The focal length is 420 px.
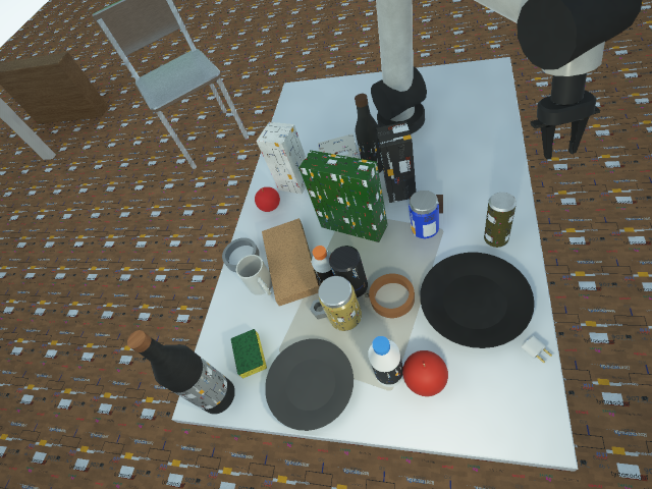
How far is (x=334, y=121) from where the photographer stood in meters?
1.337

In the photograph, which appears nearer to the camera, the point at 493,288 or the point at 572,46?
the point at 572,46

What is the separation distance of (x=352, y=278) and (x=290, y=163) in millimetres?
381

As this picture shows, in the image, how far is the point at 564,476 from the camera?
4.341ft

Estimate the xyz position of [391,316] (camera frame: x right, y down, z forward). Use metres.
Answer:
(0.140, 0.153, 0.899)

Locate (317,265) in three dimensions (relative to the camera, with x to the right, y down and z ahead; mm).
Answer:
(-19, 46, 921)

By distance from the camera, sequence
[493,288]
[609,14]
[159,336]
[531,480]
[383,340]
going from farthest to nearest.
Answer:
[159,336], [531,480], [493,288], [383,340], [609,14]

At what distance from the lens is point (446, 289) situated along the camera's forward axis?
0.911 m

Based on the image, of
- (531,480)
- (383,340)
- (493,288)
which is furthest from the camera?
(531,480)

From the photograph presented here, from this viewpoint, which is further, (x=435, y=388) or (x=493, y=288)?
(x=493, y=288)

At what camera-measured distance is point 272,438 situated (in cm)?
158.8

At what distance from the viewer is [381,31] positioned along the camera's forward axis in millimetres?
1009

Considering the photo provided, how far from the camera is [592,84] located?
2292 mm

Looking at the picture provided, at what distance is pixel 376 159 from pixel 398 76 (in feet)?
0.715

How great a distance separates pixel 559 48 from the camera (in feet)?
1.942

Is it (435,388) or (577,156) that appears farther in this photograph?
(577,156)

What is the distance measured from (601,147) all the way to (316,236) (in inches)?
67.50

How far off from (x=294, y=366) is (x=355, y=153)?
57.7 centimetres

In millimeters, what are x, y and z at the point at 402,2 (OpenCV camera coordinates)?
(171, -538, 936)

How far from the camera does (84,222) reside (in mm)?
2578

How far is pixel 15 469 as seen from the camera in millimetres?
1748

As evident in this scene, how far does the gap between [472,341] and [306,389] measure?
34.3 centimetres

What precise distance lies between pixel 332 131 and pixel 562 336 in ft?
3.724
